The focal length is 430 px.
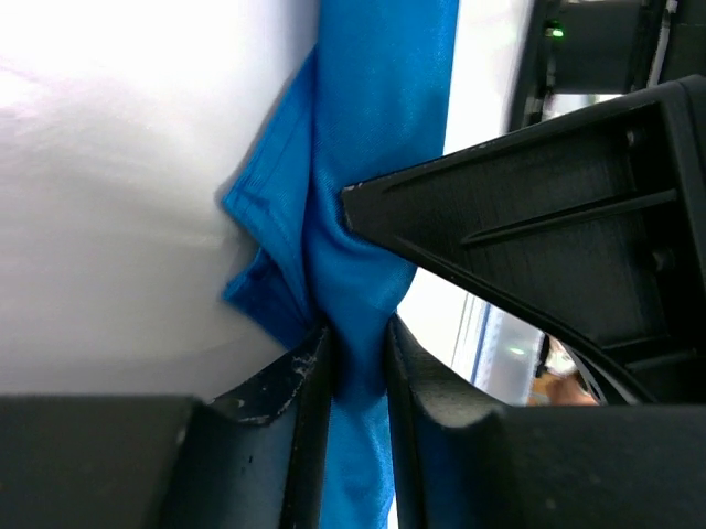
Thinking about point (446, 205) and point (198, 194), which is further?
point (446, 205)

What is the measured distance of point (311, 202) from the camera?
130 mm

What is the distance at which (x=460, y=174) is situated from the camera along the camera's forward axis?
0.115 metres

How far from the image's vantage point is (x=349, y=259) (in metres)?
0.130

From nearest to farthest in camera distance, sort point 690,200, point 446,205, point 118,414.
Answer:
1. point 118,414
2. point 690,200
3. point 446,205

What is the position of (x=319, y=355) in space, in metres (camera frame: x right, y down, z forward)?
(-0.010, 0.023, 0.113)

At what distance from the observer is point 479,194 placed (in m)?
0.115

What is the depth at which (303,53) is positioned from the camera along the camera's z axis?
0.382ft

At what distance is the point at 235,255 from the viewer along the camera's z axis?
109 millimetres

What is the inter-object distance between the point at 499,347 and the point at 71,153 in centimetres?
41.9

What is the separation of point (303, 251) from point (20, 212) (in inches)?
2.98

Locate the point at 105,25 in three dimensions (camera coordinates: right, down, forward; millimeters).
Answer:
(-43, -41, 73)

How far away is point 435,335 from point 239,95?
195mm

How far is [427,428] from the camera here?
66mm

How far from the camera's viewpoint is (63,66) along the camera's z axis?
0.068m

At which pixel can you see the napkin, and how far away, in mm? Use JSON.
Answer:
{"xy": [375, 164], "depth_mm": 124}

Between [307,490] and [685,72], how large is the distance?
32.2 centimetres

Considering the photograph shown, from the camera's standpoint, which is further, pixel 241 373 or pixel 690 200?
pixel 241 373
